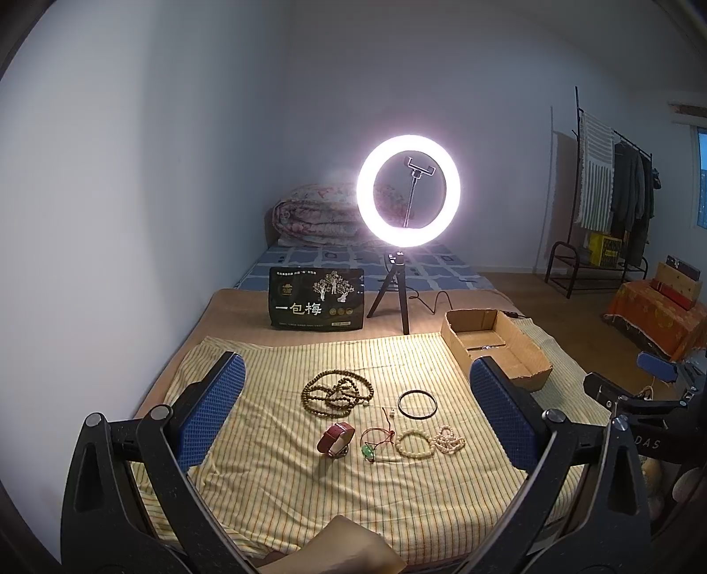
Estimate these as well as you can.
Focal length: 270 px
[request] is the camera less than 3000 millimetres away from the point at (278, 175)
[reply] Yes
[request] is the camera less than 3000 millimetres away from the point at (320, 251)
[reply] Yes
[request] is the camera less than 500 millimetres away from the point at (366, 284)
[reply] No
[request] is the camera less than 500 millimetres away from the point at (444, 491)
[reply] Yes
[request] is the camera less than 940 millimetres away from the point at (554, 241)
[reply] No
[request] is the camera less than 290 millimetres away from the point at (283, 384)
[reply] No
